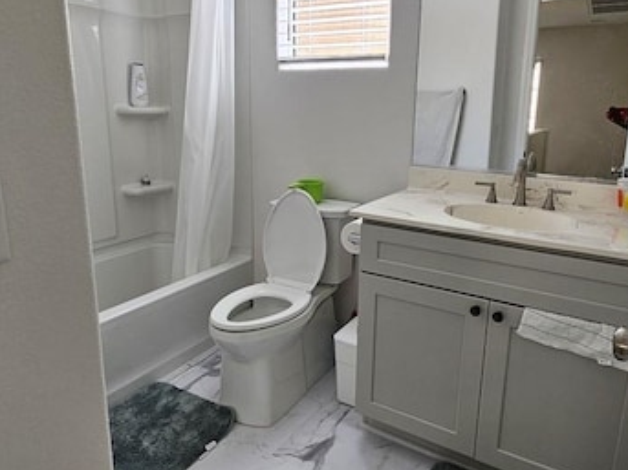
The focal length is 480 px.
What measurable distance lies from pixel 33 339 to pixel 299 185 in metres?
1.63

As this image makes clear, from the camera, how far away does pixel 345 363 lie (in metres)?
2.06

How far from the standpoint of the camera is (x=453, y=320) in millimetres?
1591

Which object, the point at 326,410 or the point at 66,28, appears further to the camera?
the point at 326,410

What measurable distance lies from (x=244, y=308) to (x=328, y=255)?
1.52 feet

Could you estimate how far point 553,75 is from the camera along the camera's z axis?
1753mm

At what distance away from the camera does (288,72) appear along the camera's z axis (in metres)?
2.37

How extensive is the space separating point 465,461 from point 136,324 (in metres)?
1.47

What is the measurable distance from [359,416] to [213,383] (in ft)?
2.31

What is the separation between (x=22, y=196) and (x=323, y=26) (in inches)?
73.1

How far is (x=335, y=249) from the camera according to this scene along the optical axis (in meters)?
2.20

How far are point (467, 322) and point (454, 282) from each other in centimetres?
14

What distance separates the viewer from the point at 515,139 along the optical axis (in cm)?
187

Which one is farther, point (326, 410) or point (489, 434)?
point (326, 410)

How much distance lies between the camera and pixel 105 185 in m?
2.73

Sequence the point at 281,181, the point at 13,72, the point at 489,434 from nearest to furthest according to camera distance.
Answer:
1. the point at 13,72
2. the point at 489,434
3. the point at 281,181

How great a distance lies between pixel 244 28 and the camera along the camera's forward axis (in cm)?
243

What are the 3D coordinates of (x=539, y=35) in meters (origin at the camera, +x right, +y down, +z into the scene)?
(0.86, -0.76, 1.75)

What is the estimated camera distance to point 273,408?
2045mm

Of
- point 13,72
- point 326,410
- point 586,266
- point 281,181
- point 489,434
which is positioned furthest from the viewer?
point 281,181

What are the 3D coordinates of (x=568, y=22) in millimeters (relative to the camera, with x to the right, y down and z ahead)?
(945, -788, 1696)

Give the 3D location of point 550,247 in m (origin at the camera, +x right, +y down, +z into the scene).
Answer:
(0.68, 0.03, 1.35)

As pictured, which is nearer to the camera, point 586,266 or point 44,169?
point 44,169
